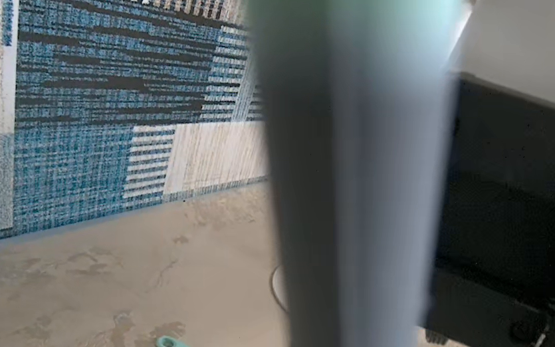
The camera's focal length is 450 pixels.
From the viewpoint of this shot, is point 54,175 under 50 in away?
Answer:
yes
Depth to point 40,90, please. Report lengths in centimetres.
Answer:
The depth is 53.5 cm.
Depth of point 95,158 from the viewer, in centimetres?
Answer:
Somewhere near 62.0 cm.
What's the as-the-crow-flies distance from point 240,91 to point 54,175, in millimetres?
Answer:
It comes to 298 mm.
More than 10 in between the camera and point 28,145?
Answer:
yes
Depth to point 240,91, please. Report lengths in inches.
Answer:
That's 30.1 in.
